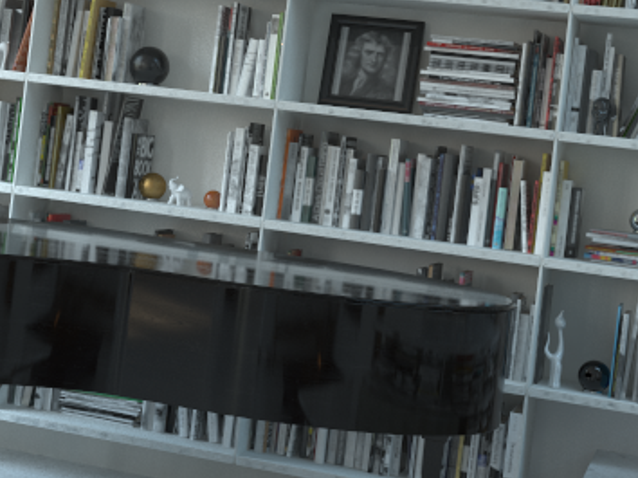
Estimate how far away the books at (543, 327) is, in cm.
474.1
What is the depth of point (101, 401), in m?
5.232
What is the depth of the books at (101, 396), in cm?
523.4
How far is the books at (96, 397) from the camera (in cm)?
524.3
